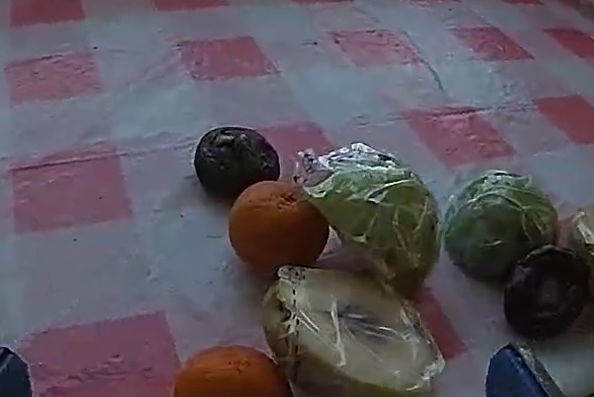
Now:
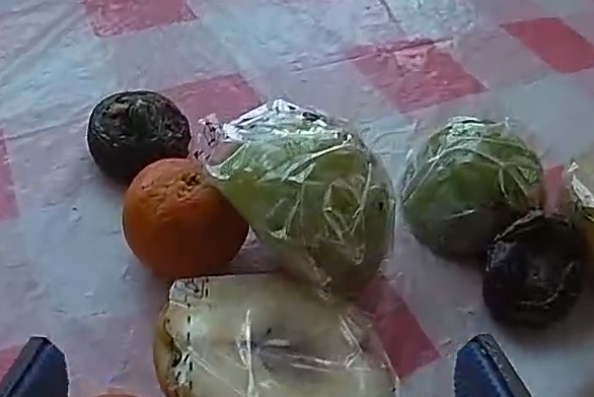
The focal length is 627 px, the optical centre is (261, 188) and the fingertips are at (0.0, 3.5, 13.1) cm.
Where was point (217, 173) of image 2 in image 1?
[313, 192]
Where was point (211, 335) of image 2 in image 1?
[309, 304]
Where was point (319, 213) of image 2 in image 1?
[390, 226]
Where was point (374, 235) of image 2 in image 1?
[427, 248]
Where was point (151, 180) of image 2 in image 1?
[256, 195]
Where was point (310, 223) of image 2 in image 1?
[383, 233]
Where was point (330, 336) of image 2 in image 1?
[392, 317]
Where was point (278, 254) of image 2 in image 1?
[357, 254]
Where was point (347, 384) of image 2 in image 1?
[404, 349]
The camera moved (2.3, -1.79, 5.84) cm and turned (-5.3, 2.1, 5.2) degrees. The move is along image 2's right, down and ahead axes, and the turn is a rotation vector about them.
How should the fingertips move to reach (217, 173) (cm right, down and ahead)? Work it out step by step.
Match in image 1: (313, 192)
Lens distortion: small
Corrected for the turn = (313, 192) rotated by (5.3, -2.1, -5.2) degrees = (288, 130)
Shift in x = 288 - 217 = 71 px
Pixels from centre = 288 - 261 = 27 px
Depth = (focal length * move right - pixels from centre * move ahead) / shift = (627 * 2.3 - 27 * 5.84) / 71 = (1442.1 - 157.68) / 71 = 1284.42 / 71 = 18.1 cm
Right of the camera = (x - centre x) * depth / focal length = (217 - 261) * 18.1 / 627 = -1.3 cm
Down from the camera = (y - centre y) * depth / focal length = (173 - 188) * 18.1 / 627 = -0.4 cm
From the fingertips = (right, down, depth) - fingertips = (-1.3, -0.4, 18.1) - (0.0, 3.5, 13.1) = (-1.3, -3.9, 5.0) cm
Between the fingers? no
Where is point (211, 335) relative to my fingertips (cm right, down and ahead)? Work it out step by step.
Match in image 1: (309, 304)
Lens distortion: small
Corrected for the turn = (309, 304) rotated by (5.3, -2.1, -5.2) degrees = (293, 241)
Shift in y = 241 - 335 = -94 px
Pixels from centre = 241 - 188 = 53 px
Depth = (focal length * move down - pixels from centre * move ahead) / shift = (627 * (-1.79) - 53 * 5.84) / (-94) = (-1122.33 - 309.52) / (-94) = -1431.85 / (-94) = 15.2 cm
Right of the camera = (x - centre x) * depth / focal length = (211 - 261) * 15.2 / 627 = -1.2 cm
Down from the camera = (y - centre y) * depth / focal length = (335 - 188) * 15.2 / 627 = 3.6 cm
From the fingertips = (right, down, depth) - fingertips = (-1.2, 3.6, 15.2) - (0.0, 3.5, 13.1) = (-1.2, 0.1, 2.1) cm
Between the fingers? no
